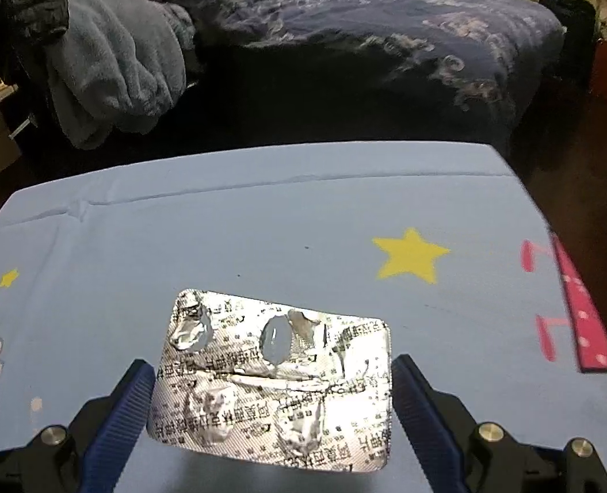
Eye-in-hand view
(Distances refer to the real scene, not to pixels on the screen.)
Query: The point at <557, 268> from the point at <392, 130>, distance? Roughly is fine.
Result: Looks like 0.41 metres.
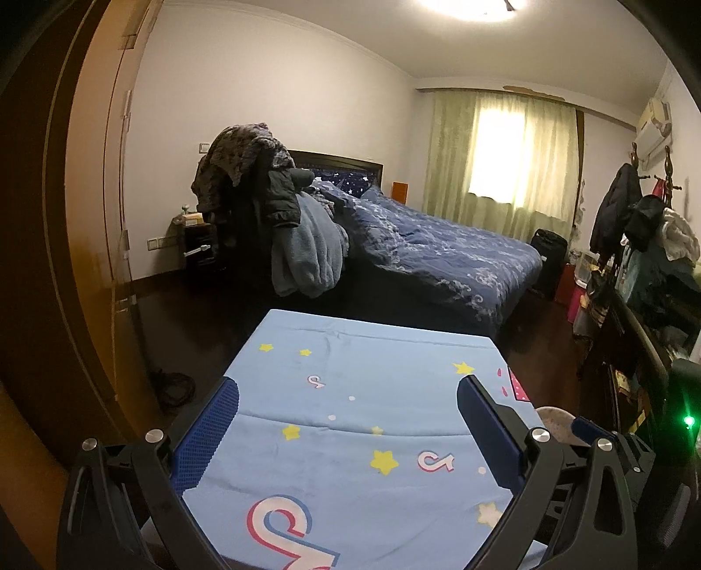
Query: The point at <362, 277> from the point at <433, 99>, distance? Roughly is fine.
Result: Looks like 3.56 metres.
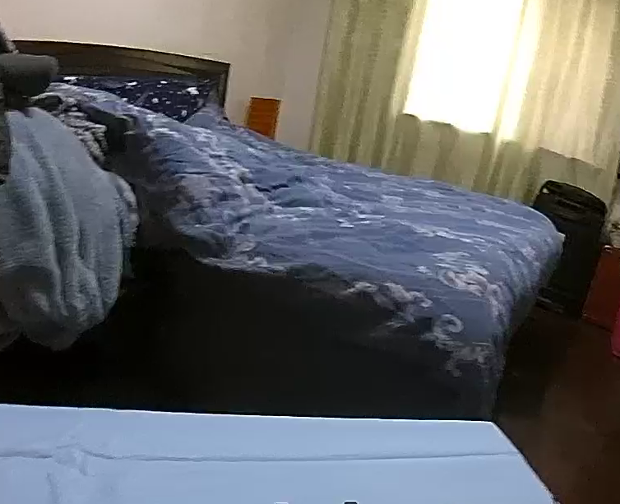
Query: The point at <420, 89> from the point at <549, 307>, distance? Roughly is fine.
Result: Looks like 1.67 metres.
